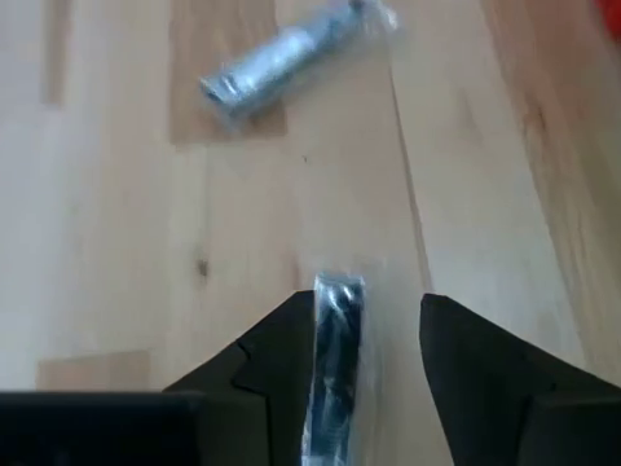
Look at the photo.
**Question:** please estimate depth for the spot at (8, 23)
Use mm. Reply in plain English.
**Answer:** It's 193 millimetres away.

**Question:** Report the depth value at the spot at (102, 70). Use mm. Reply in plain English.
**Answer:** The spot at (102, 70) sits about 181 millimetres away.

**Question:** If you measured from the camera, would the spot at (102, 368) or the spot at (102, 175) be closer? Reply in plain English.
**Answer:** The spot at (102, 368) is nearer the lens.

**Question:** Is the spot at (150, 262) nearer the camera than the spot at (232, 21), or is it the reverse? Reply in plain English.
**Answer:** Should be the spot at (150, 262).

**Question:** How far is the spot at (102, 175) away from the spot at (102, 368), in mm? Reply in plain English.
**Answer:** I'd say 72 millimetres.

**Question:** How far does the camera sit from the spot at (393, 225), in mm? Reply in plain English.
**Answer:** The depth is 148 millimetres.

**Question:** how far apart the spot at (102, 70) and the spot at (393, 225)
Use mm. Reply in plain English.
**Answer:** Roughly 139 millimetres in a straight line.

